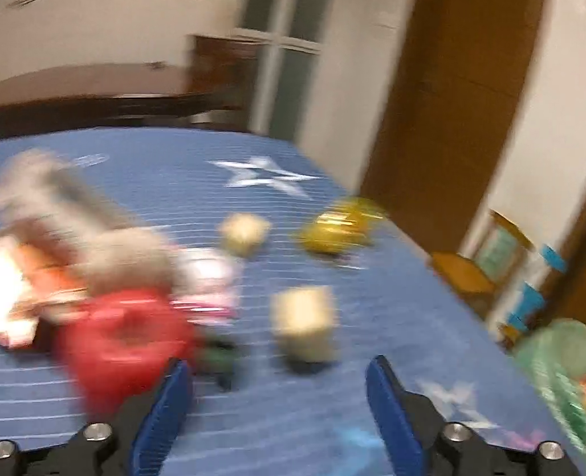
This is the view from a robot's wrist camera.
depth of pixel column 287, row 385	25.5 centimetres
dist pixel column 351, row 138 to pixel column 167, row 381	279.6 centimetres
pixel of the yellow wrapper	column 338, row 225
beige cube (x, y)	column 303, row 319
